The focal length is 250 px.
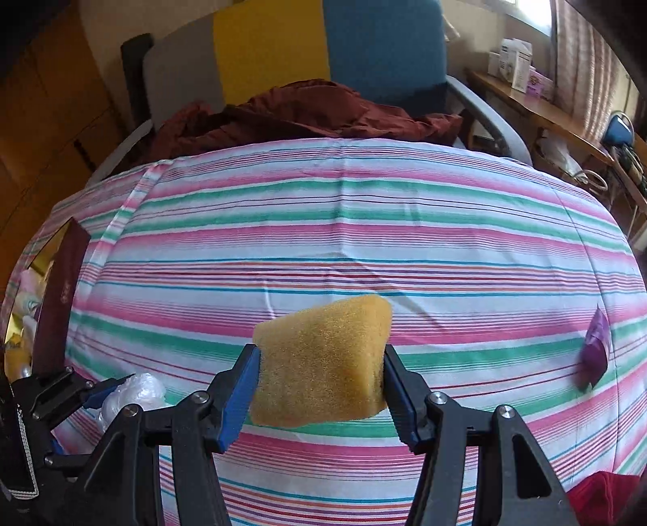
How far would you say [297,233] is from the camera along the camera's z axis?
0.224 meters

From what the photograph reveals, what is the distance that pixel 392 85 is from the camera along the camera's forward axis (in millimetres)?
564

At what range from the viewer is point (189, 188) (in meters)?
0.288

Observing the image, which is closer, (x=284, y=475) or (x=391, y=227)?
(x=284, y=475)

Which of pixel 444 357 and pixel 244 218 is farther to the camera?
pixel 244 218

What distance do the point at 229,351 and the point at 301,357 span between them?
9.4 cm

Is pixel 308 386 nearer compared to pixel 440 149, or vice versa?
pixel 308 386

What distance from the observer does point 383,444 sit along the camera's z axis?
0.425ft

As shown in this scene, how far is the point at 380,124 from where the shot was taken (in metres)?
0.348

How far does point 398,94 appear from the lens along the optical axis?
58.6 centimetres

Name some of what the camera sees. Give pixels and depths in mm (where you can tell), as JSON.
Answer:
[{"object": "dark red box", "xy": [60, 304]}, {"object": "yellow sponge", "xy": [319, 364], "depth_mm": 100}, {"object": "chair", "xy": [384, 48]}, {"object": "brown cloth", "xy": [299, 113], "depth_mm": 363}, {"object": "small purple packet", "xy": [595, 350]}]

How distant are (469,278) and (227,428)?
0.201 m

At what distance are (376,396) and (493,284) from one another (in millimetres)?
156

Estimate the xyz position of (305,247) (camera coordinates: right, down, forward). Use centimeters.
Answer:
(-1.1, -3.1, 21.5)

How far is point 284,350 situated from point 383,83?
2.697ft

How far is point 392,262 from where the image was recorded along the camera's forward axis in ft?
0.650

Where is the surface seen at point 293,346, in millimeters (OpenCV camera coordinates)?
(-11, 28, 107)

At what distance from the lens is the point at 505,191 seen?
0.749ft
